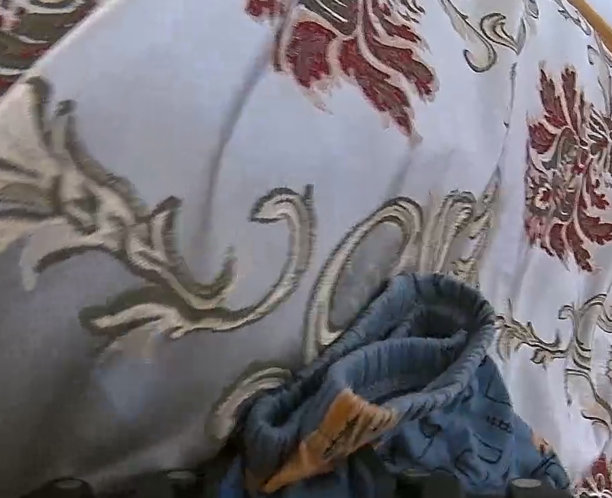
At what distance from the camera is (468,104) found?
0.803ft

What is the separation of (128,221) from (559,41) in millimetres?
405

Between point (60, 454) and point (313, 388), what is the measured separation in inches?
2.76

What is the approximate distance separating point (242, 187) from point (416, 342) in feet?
0.24

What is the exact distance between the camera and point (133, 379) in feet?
0.33

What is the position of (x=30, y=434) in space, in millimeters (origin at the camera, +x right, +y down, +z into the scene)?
(-54, 34, 83)

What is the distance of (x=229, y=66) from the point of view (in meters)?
0.13

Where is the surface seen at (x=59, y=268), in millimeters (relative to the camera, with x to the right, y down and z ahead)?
(-45, 2, 86)

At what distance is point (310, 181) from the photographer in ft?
0.48

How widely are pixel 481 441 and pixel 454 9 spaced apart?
0.25 meters

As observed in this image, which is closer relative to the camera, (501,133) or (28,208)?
(28,208)

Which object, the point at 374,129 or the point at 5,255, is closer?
the point at 5,255

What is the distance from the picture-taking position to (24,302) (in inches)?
3.15

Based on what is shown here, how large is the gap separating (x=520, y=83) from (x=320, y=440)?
30.4 cm

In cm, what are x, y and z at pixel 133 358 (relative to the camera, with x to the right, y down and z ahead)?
(-3.6, 2.2, 10.0)

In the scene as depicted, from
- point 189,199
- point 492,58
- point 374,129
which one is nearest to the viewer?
point 189,199

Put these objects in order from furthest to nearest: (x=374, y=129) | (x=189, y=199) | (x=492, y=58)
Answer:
(x=492, y=58) → (x=374, y=129) → (x=189, y=199)

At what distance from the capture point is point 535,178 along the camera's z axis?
33.7 cm

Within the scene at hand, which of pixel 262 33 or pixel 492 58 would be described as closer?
pixel 262 33

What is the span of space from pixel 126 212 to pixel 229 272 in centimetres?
3.2

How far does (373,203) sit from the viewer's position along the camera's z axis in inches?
6.61

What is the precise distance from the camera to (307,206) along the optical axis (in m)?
0.15

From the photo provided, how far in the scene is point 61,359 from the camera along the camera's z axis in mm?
87
